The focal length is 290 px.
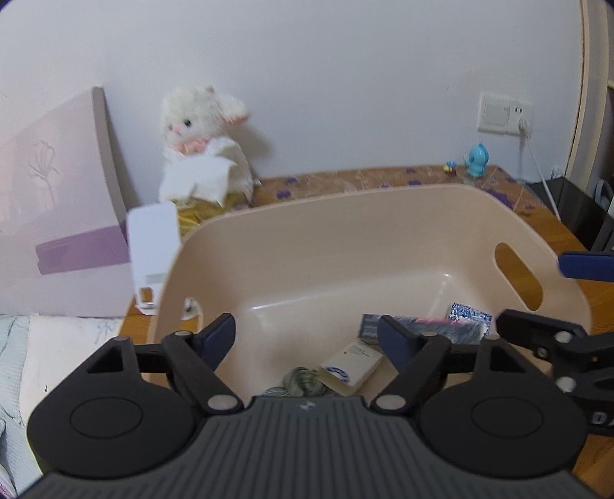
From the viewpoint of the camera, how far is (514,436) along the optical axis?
0.130 ft

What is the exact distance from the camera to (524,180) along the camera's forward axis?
58.2 cm

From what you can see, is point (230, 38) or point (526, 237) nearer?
point (526, 237)

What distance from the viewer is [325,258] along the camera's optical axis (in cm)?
28.3

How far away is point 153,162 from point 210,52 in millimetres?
233

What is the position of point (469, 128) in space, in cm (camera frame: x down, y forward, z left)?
(-27.0, 50.6, -34.5)

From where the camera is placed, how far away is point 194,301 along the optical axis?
22.3cm

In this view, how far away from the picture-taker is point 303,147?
517mm

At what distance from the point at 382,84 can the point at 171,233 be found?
435 millimetres

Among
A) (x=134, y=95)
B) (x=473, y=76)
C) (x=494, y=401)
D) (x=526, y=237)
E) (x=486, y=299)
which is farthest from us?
(x=473, y=76)

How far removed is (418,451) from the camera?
4.3 centimetres

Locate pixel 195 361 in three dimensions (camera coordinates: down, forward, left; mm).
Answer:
(33, 79, 35)

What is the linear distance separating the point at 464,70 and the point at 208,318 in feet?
2.002

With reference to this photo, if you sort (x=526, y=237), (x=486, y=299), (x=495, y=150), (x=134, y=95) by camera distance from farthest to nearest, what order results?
(x=495, y=150), (x=134, y=95), (x=486, y=299), (x=526, y=237)

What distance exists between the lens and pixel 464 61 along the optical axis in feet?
1.354

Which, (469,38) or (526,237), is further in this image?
(469,38)

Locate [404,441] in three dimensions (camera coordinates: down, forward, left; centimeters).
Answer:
(3.8, 4.7, -1.9)

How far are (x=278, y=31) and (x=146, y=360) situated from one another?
1.627 ft

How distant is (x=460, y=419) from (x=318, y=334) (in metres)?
0.233

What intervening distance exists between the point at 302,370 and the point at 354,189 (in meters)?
0.356

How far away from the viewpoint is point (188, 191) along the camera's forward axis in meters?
0.352

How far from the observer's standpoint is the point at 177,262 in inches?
8.06

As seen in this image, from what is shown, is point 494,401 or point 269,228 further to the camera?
point 269,228
